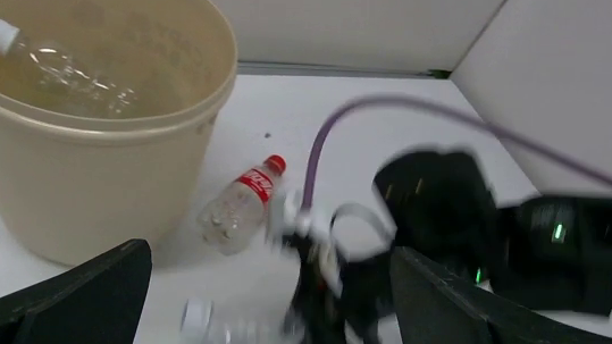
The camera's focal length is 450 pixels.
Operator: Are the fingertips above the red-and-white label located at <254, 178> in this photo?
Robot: No
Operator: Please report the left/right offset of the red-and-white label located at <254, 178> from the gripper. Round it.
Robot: Left 0.04 meters
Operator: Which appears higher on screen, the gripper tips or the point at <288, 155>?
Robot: The point at <288, 155>
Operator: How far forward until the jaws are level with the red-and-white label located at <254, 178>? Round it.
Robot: 0.30 meters
